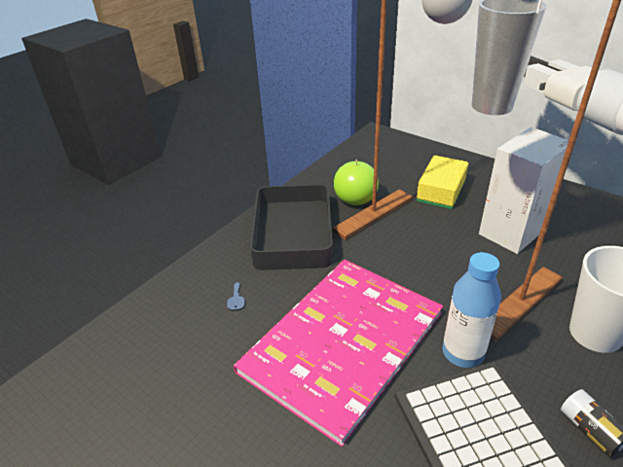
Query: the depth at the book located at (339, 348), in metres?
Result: About 0.629 m
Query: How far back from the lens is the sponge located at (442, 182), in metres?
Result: About 0.860 m
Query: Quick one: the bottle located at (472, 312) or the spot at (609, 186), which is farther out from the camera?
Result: The spot at (609, 186)
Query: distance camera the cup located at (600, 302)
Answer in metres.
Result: About 0.579 m
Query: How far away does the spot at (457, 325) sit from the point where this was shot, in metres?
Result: About 0.586 m
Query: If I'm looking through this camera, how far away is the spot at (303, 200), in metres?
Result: About 0.896 m
